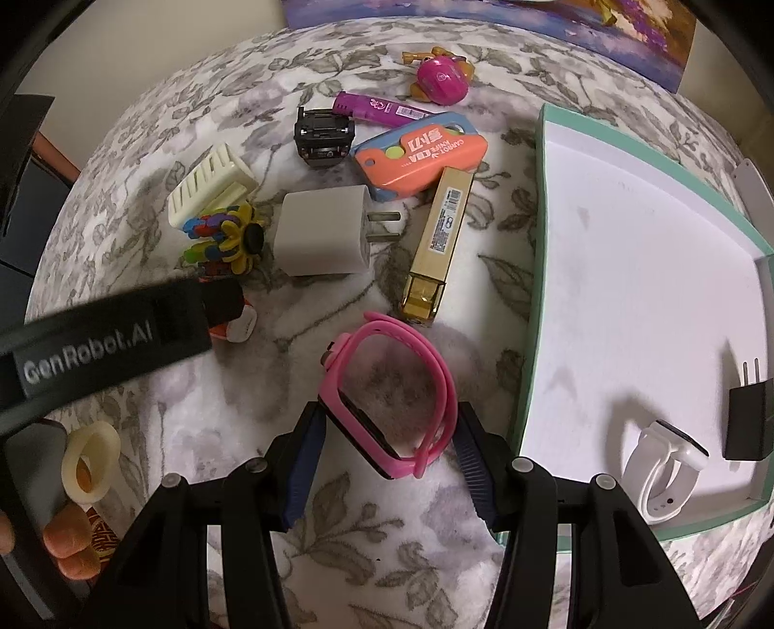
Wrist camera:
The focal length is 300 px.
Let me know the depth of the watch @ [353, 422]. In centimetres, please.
approx. 10.5 cm
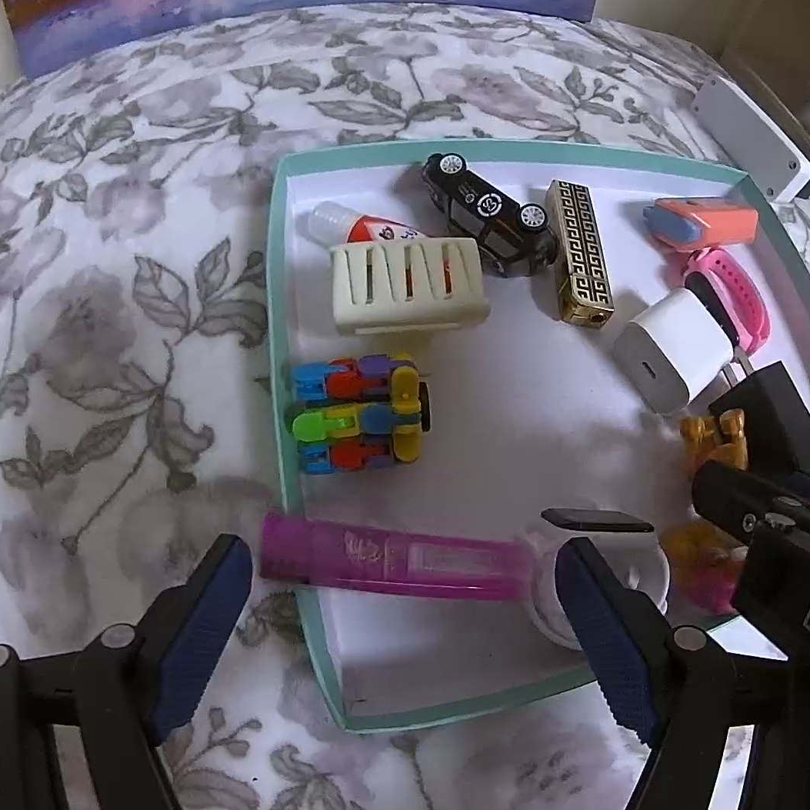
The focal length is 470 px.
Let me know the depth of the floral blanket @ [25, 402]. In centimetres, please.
approx. 17.3 cm
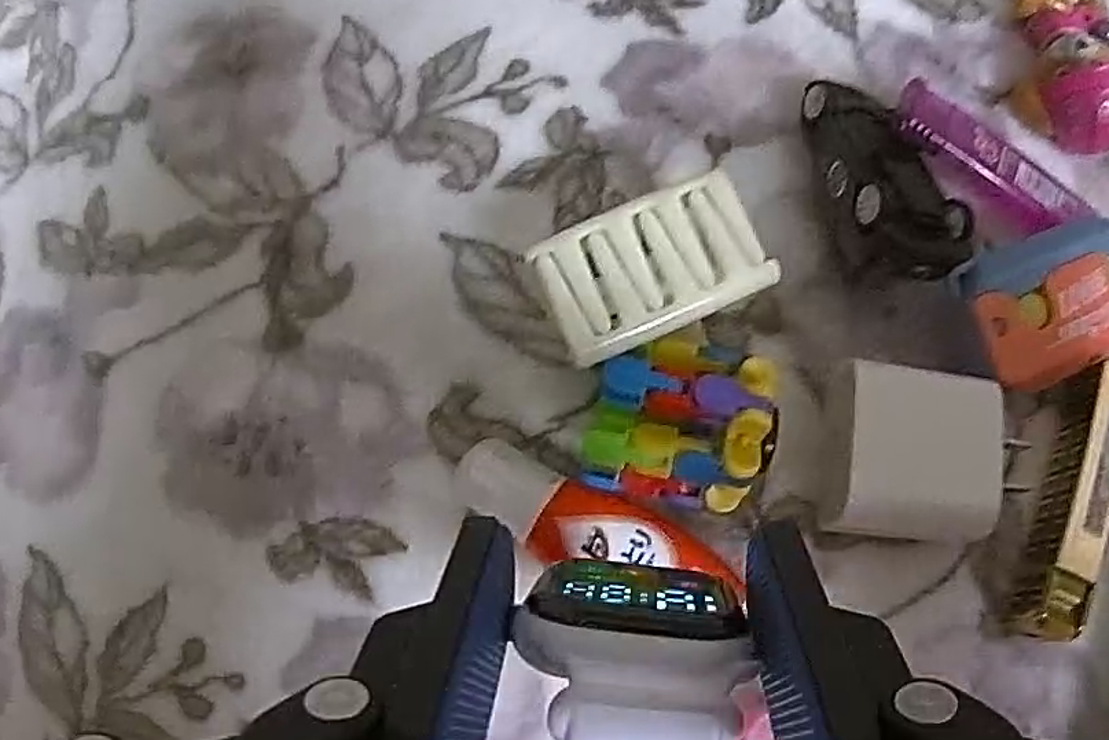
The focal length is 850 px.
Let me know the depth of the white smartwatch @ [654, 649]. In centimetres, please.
approx. 10.1 cm
